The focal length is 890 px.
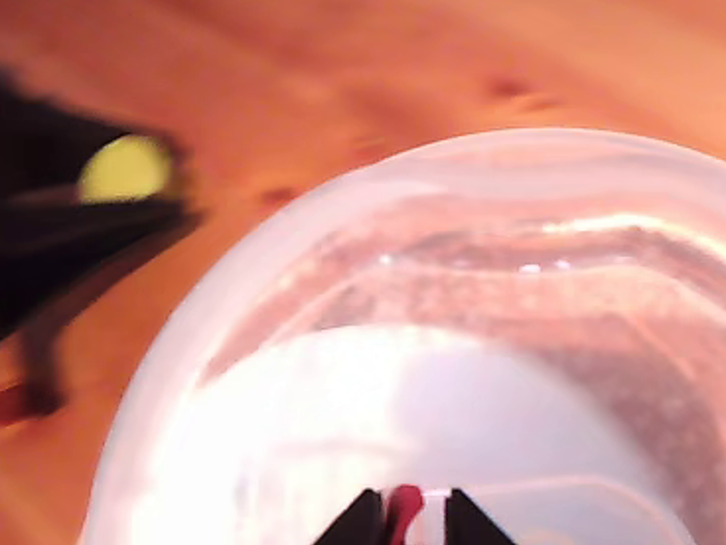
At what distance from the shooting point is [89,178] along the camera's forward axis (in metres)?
0.34

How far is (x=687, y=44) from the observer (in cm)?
31.7

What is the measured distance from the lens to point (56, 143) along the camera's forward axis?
34.2 centimetres

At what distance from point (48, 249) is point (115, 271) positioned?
0.05 meters

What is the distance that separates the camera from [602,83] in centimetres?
32.3

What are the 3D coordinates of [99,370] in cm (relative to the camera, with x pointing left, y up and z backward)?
(10.1, -3.8, -34.7)

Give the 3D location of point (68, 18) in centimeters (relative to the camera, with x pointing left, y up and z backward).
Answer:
(13.4, 11.5, -42.4)

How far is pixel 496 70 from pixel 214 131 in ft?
0.38

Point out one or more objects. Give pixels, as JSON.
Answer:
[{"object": "plastic dome", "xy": [582, 386]}]

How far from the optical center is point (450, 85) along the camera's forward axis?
0.34 m

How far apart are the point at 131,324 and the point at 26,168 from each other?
70 millimetres

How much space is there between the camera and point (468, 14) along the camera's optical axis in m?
0.35

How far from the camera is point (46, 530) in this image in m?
0.33

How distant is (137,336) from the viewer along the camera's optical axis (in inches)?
13.66
